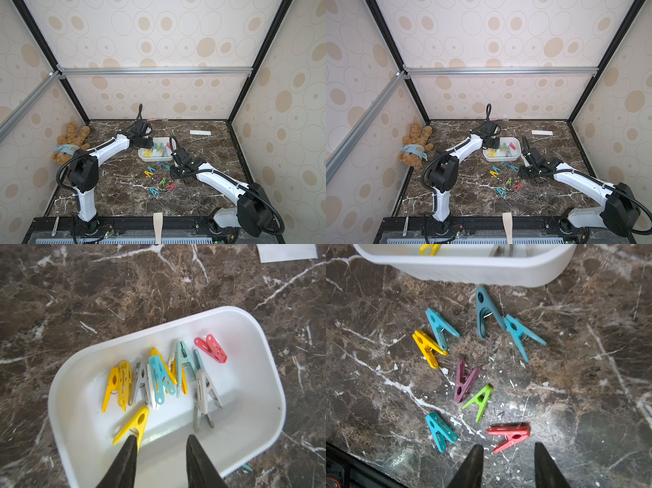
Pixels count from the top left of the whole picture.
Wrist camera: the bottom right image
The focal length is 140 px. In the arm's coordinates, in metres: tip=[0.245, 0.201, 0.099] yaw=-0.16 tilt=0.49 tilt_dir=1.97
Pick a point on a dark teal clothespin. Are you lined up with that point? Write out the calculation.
Dark teal clothespin: pixel (484, 312)
Going straight down, the gripper lands at: (527, 409)
Gap right in the image ≈ -0.054 m
Gap up in the image ≈ 0.113 m
Image right, in the arm's axes = (cos(yaw), sin(yaw)) = (cos(-0.16), sin(-0.16)) = (0.987, -0.159)
Image up, in the arm's axes = (-sin(yaw), cos(yaw)) = (0.159, 0.987)
Move = gap right × image right + gap up × image up = -0.054 × (0.987, -0.159) + 0.113 × (0.159, 0.987) = (-0.035, 0.120) m
Target = tip + move = (0.245, 0.201) + (-0.035, 0.120) = (0.210, 0.321) m
Distance to move = √((-0.035)² + 0.120²) = 0.125 m
Lined up (within 0.02 m)? 0.125 ≥ 0.02, so no
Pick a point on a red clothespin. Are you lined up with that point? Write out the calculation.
Red clothespin: pixel (511, 436)
Going straight down, the gripper lands at: (527, 409)
Gap right in the image ≈ -0.018 m
Gap up in the image ≈ -0.031 m
Image right, in the arm's axes = (cos(yaw), sin(yaw)) = (cos(-0.16), sin(-0.16)) = (0.987, -0.159)
Image up, in the arm's axes = (-sin(yaw), cos(yaw)) = (0.159, 0.987)
Move = gap right × image right + gap up × image up = -0.018 × (0.987, -0.159) + (-0.031) × (0.159, 0.987) = (-0.023, -0.028) m
Target = tip + move = (0.245, 0.201) + (-0.023, -0.028) = (0.222, 0.173) m
Distance to move = √((-0.023)² + (-0.028)²) = 0.036 m
Lined up (within 0.02 m)? 0.036 ≥ 0.02, so no
